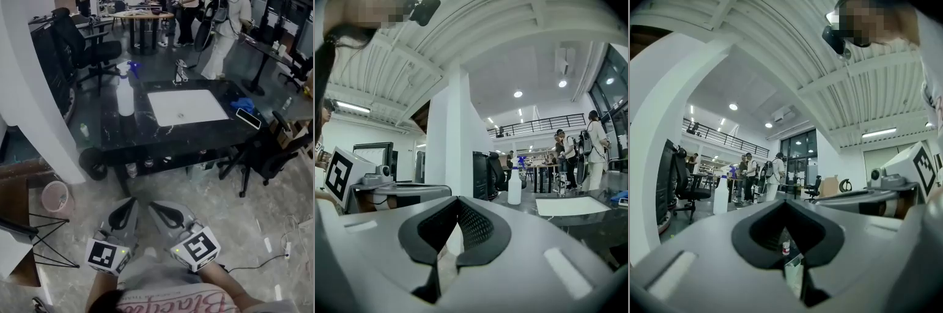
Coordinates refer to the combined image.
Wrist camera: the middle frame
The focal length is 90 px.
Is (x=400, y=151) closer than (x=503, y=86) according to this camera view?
Yes

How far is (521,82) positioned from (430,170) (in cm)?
613.1

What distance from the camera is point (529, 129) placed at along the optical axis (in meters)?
5.090

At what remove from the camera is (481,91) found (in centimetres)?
496.4

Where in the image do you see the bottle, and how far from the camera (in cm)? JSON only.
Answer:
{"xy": [513, 185], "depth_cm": 51.2}

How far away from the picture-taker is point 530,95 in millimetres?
4820

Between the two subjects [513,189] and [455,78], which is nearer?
[513,189]

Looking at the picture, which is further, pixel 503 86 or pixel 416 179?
pixel 503 86

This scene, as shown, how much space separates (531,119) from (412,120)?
8425mm

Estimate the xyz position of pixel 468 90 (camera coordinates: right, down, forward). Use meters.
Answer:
(-0.026, -0.913, 1.109)

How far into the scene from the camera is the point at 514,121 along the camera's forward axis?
7.064m

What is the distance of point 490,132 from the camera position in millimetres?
6882

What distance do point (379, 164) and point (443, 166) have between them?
1375mm

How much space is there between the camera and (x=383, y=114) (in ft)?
6.939

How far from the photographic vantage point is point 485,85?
4442 mm

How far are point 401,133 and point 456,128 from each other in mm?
3761

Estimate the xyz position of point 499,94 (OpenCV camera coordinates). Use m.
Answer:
(1.844, -3.850, 5.158)

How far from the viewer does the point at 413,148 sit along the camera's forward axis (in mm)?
3651
